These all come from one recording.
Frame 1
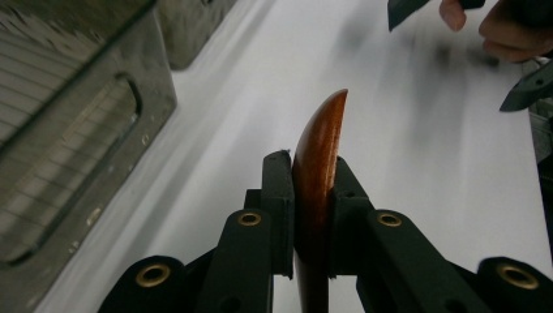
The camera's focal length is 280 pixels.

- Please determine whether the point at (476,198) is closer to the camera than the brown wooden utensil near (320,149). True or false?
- False
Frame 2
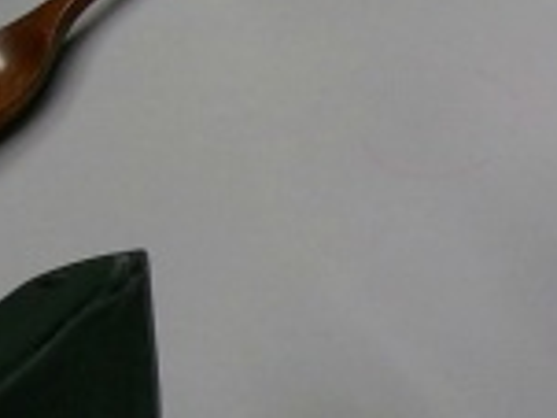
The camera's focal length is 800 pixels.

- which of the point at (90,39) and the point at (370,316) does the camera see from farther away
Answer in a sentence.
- That would be the point at (90,39).
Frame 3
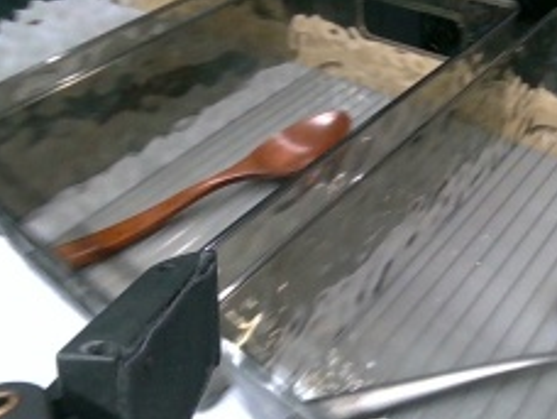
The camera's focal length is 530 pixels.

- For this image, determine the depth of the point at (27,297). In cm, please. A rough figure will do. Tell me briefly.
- 29 centimeters, roughly.
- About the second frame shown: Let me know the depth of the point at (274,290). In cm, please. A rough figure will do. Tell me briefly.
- 18 centimeters, roughly.
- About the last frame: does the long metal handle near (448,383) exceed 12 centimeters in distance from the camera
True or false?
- True
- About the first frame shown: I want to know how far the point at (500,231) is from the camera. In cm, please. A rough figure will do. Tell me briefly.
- Estimated at 19 centimeters.
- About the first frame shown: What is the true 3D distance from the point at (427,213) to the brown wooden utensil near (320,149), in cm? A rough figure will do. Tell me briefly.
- Best guess: 14 centimeters.
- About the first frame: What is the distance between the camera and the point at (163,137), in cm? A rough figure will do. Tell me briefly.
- 18 centimeters.
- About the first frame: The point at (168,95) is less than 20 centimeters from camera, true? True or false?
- True
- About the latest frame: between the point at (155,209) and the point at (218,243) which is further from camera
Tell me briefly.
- the point at (155,209)
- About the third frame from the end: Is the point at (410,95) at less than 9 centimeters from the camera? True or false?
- False
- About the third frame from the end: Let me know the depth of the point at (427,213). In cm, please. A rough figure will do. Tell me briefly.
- Around 18 centimeters.
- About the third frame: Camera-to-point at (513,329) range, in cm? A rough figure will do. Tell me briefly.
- Roughly 22 centimeters.
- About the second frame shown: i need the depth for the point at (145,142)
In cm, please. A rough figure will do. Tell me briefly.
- 22 centimeters.
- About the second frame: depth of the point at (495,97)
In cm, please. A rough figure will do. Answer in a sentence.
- The point at (495,97) sits about 19 centimeters away.
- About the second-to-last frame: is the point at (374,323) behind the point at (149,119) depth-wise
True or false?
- False
